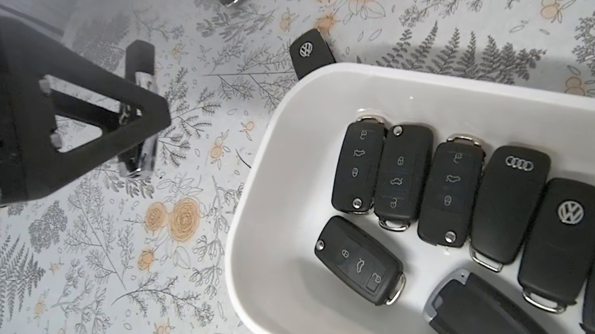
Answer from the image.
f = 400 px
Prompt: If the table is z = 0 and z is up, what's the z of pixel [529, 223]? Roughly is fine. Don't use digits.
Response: two centimetres

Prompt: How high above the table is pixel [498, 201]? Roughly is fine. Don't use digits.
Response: two centimetres

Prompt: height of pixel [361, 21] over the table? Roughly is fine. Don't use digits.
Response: zero centimetres

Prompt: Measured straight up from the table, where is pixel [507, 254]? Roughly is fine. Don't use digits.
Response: two centimetres

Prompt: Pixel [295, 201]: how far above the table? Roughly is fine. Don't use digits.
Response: two centimetres

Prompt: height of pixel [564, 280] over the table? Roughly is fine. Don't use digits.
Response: two centimetres

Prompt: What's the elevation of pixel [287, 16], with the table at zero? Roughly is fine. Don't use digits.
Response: zero centimetres

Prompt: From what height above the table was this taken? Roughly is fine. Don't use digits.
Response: twenty-six centimetres

